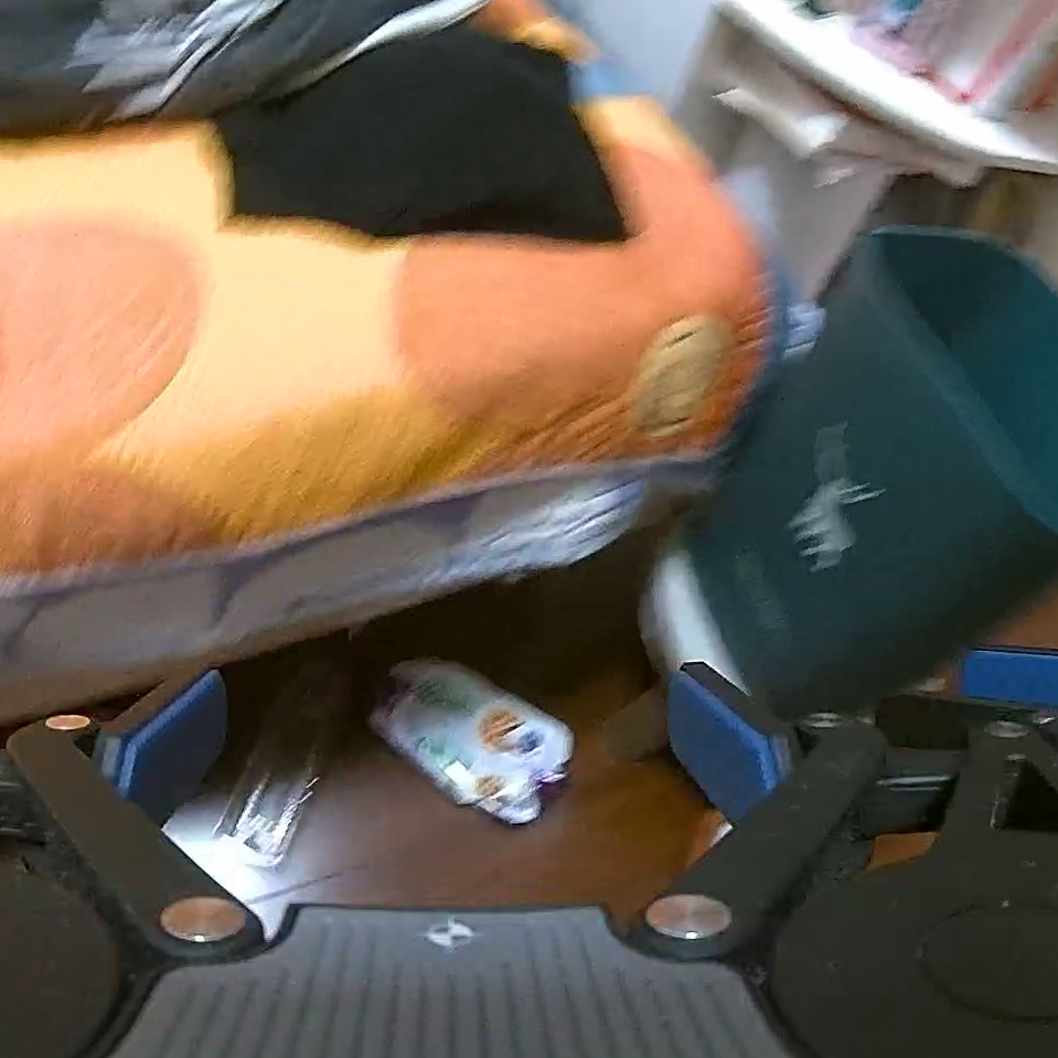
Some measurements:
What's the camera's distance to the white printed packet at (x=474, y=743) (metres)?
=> 0.65 m
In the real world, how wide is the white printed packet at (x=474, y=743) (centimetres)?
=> 10 cm
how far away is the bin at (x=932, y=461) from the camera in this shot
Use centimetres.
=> 36 cm
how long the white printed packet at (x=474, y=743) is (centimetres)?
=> 16 cm
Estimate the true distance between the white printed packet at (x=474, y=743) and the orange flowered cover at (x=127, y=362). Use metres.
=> 0.44 m
